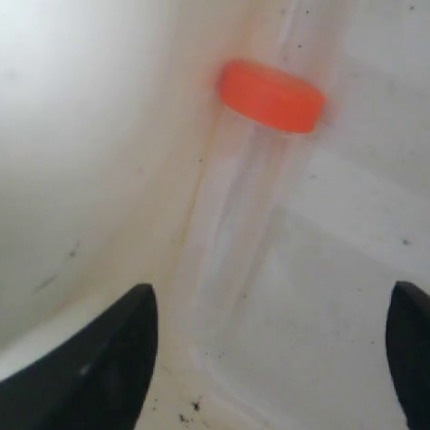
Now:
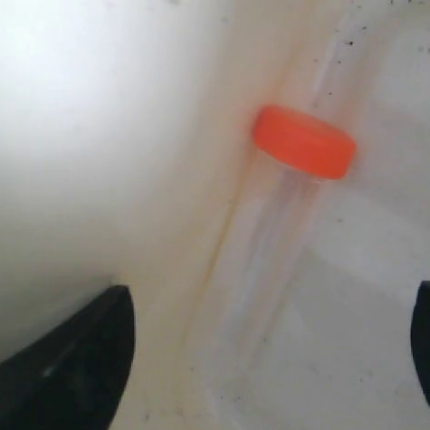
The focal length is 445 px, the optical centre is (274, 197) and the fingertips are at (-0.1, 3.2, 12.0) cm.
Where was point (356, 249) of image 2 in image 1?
[328, 205]
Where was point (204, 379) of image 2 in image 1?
[187, 337]
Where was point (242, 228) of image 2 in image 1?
[214, 187]
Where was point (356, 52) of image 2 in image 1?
[325, 2]
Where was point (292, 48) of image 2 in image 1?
out of view
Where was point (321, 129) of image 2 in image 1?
[290, 83]
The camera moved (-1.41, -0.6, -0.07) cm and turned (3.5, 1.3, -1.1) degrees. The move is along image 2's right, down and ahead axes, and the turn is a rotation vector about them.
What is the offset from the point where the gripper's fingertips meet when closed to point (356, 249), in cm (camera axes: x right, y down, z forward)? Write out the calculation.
Same point in image 1: (328, 205)
Lens distortion: small
Without the rotation = (328, 205) rotated by (-3.5, -1.3, 1.1) degrees = (318, 233)
Disparity in x = 318 - 356 = -38 px
Pixels from centre = 318 - 274 = 44 px
Depth = (focal length * move right - pixels from centre * move ahead) / disparity = (445 * (-1.41) - 44 * (-0.07)) / (-38) = (-627.45 - (-3.08)) / (-38) = -624.37 / (-38) = 16.4 cm
Right of the camera = (x - centre x) * depth / focal length = (356 - 274) * 16.4 / 445 = 3.0 cm
Down from the camera = (y - centre y) * depth / focal length = (249 - 197) * 16.4 / 445 = 1.9 cm
Offset = (right, down, depth) - fingertips = (3.0, 1.9, 16.4) - (-0.1, 3.2, 12.0) = (3.1, -1.3, 4.4) cm
If I closed now, would that point be between the fingertips? no
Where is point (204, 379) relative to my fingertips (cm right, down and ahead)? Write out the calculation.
Same point in image 1: (187, 337)
Lens distortion: small
Without the rotation = (187, 337) rotated by (-3.5, -1.3, 1.1) degrees = (171, 366)
Disparity in x = 171 - 204 = -33 px
Pixels from centre = 171 - 274 = -103 px
Depth = (focal length * move right - pixels from centre * move ahead) / disparity = (445 * (-1.41) - (-103) * (-0.07)) / (-33) = (-627.45 - 7.21) / (-33) = -634.66 / (-33) = 19.2 cm
Right of the camera = (x - centre x) * depth / focal length = (204 - 274) * 19.2 / 445 = -3.0 cm
Down from the camera = (y - centre y) * depth / focal length = (379 - 197) * 19.2 / 445 = 7.9 cm
Offset = (right, down, depth) - fingertips = (-3.0, 7.9, 19.2) - (-0.1, 3.2, 12.0) = (-2.9, 4.7, 7.2) cm
If I closed now, would that point be between the fingertips? no
